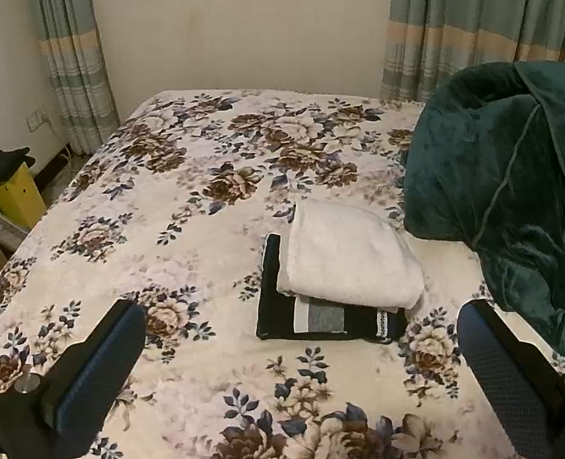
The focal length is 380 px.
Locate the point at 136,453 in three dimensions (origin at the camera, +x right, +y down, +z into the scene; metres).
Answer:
(-0.261, 0.407, 0.560)

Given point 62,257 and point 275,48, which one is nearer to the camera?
point 62,257

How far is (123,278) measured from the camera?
858mm

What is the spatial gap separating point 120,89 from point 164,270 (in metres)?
1.39

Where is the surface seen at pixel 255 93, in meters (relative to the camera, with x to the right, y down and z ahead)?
(-0.114, -0.557, 1.499)

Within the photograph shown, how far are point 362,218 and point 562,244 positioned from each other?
525mm

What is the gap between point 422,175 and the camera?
0.91 metres

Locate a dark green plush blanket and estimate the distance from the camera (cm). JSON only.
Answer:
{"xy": [544, 197], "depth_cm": 78.4}

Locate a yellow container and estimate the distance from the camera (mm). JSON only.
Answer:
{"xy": [14, 197], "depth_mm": 1400}

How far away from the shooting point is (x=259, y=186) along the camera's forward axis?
1095 mm

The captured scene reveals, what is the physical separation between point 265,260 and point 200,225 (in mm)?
251

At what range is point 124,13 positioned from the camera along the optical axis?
1.52m

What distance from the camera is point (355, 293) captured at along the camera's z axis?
67.7cm

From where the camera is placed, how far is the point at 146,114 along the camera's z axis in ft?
4.72

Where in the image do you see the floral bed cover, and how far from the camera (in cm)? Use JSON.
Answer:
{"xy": [185, 203], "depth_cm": 104.7}

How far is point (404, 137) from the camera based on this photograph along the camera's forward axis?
1.24 meters

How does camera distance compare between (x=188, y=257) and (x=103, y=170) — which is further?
(x=103, y=170)

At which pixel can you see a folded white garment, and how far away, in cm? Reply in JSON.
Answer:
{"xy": [352, 256], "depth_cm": 71.4}

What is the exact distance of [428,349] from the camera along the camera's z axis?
2.354 ft

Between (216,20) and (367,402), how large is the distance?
158.6 centimetres

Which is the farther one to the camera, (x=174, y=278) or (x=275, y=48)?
(x=275, y=48)
